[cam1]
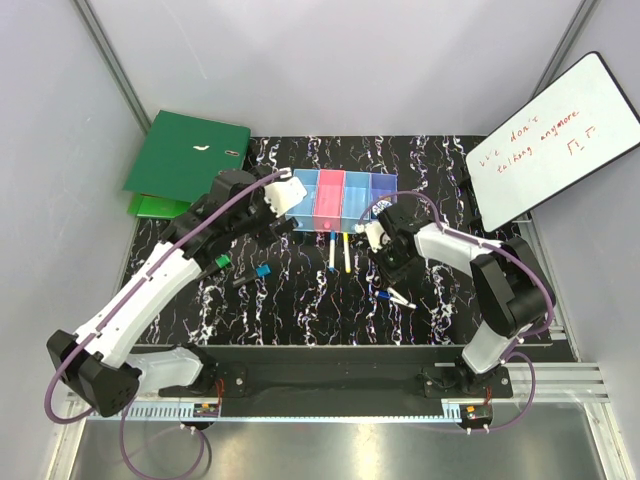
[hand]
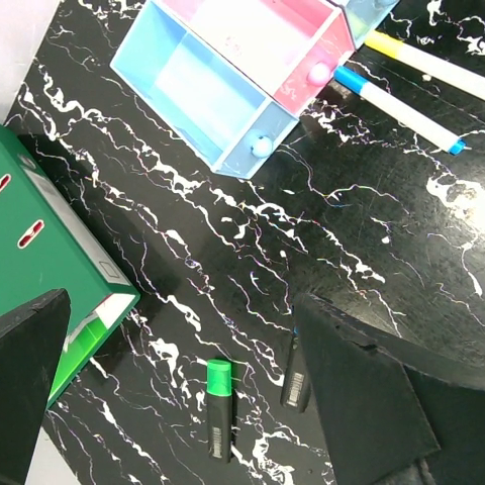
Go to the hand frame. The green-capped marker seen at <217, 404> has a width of 1.0 inches.
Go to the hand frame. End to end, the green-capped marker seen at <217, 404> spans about 4.1 inches.
